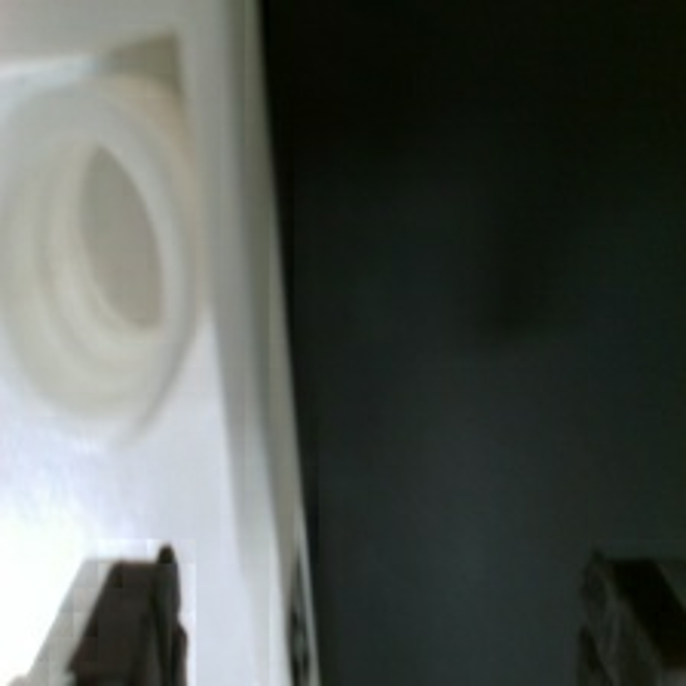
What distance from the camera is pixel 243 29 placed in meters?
0.096

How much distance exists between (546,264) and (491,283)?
12 mm

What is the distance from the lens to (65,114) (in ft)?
0.318

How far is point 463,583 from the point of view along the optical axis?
12.5 centimetres

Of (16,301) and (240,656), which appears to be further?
(240,656)

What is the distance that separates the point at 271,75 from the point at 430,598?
83 mm

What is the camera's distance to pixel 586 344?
113mm

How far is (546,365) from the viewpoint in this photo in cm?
11.4

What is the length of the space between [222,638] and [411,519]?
52 millimetres

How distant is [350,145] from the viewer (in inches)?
4.07

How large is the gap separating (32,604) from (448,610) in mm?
106

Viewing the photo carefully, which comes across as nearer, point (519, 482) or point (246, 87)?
point (246, 87)

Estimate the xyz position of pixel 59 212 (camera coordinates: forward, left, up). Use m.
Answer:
(0.100, 0.060, 0.015)

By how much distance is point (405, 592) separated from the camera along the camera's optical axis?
12.6 cm

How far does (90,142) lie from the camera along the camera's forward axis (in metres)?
0.098

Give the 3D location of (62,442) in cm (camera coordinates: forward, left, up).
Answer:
(11.4, 6.7, -1.4)

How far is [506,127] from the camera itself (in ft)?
0.339

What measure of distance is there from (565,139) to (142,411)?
98mm

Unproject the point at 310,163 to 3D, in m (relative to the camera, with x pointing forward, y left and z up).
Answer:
(0.104, 0.008, 0.021)

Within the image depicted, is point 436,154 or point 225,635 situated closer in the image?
point 436,154

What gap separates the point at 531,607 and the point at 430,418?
4.2cm
